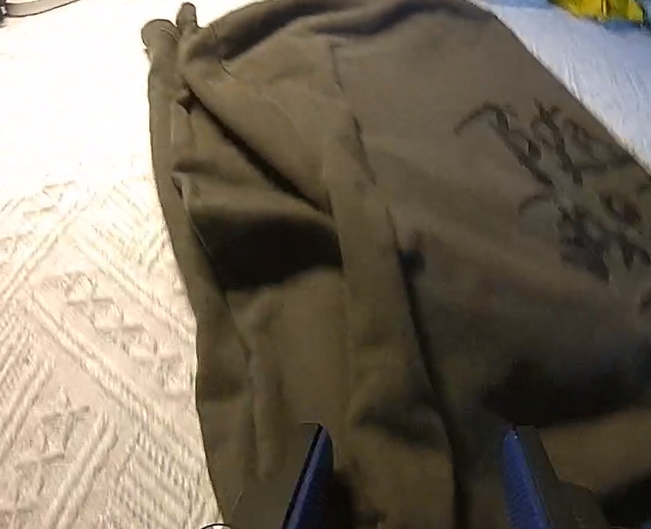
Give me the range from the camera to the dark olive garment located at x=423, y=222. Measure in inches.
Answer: ~7.1 in.
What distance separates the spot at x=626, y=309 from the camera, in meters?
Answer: ~0.174 m.
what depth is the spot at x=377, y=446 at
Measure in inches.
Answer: ~4.8 in.
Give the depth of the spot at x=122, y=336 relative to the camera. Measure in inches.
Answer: ~6.7 in.
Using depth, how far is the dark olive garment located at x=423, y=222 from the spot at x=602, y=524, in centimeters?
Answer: ~12.5 cm.
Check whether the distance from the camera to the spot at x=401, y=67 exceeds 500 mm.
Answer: Nope.
